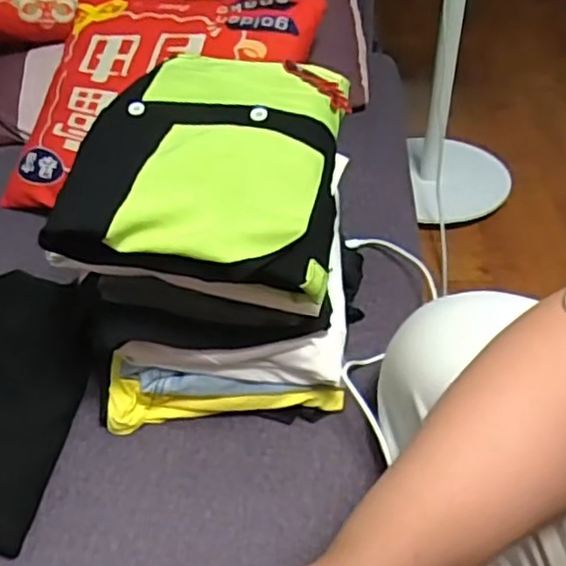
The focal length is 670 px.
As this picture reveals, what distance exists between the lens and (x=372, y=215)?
2.823 ft

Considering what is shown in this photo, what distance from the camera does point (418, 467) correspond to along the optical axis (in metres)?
0.372

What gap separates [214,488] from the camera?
57.0 centimetres

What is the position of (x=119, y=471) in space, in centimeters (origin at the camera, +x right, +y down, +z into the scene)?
(-14.6, 16.7, 58.5)

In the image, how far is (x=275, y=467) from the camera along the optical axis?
1.908ft

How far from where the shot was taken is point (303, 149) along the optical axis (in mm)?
545

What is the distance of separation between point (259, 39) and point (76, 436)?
0.507 meters

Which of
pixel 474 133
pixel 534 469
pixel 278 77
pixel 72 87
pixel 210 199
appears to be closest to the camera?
pixel 534 469

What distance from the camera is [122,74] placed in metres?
0.814

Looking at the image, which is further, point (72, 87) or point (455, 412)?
point (72, 87)

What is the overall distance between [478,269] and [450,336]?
87.4cm

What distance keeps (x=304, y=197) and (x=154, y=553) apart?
30.8 centimetres

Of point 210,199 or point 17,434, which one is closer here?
point 210,199

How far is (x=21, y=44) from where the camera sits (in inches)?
37.53

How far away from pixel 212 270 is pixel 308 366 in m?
0.147

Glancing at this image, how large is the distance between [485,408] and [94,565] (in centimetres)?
33.9

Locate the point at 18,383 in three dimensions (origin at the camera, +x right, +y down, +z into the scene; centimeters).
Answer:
(-25.5, 9.7, 62.2)

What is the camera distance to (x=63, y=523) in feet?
1.829

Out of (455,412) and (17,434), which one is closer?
(455,412)

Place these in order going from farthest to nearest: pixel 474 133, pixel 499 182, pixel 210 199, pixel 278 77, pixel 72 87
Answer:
pixel 474 133 → pixel 499 182 → pixel 72 87 → pixel 278 77 → pixel 210 199

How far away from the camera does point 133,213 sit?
478 millimetres

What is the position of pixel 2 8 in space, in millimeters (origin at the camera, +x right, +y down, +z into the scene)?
(-404, -397, 909)

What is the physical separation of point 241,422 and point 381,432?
0.139 m
